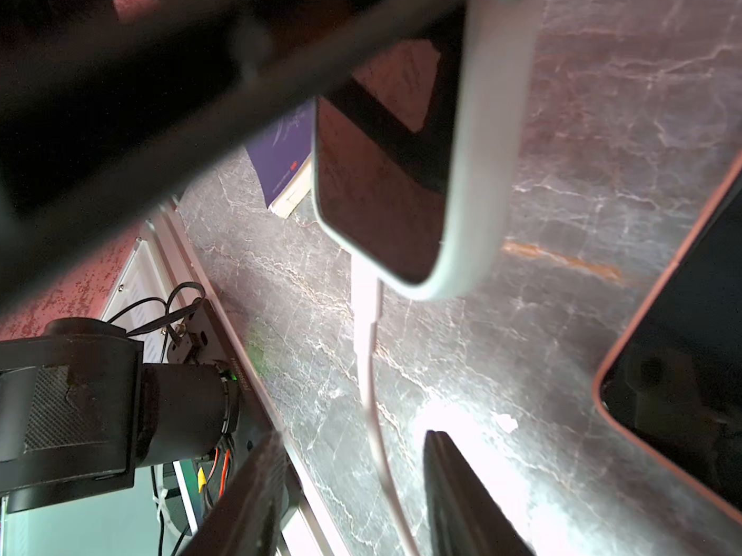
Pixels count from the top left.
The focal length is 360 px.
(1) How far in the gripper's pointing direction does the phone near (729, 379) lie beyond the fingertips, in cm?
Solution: 2.8 centimetres
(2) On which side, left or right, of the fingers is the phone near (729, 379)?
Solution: right
